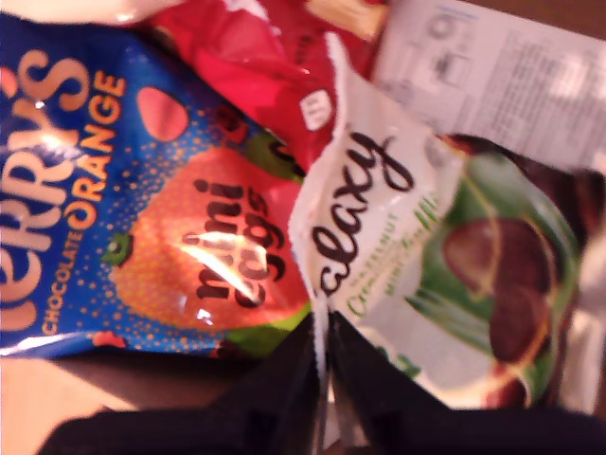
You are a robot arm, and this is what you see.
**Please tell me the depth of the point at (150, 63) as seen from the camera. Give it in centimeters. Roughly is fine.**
12 cm

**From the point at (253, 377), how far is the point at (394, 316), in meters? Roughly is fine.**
0.05 m

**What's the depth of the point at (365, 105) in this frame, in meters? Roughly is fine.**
0.13 m

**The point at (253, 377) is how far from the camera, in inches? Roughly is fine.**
4 in

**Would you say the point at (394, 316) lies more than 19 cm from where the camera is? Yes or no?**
No

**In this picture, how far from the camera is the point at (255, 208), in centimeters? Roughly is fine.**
13 cm

